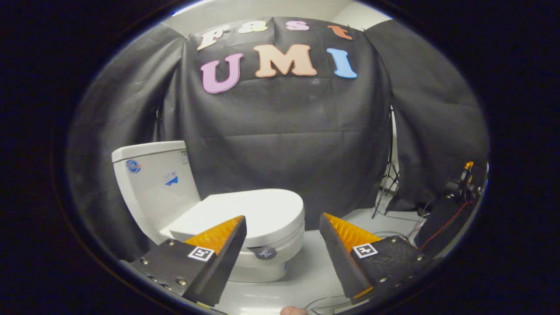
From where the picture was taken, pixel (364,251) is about 63 millimetres away.
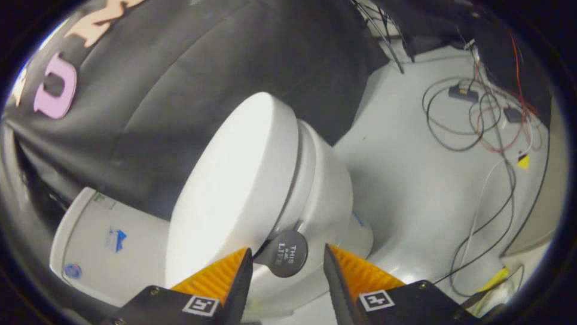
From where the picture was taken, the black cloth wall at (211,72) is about 498 millimetres away.
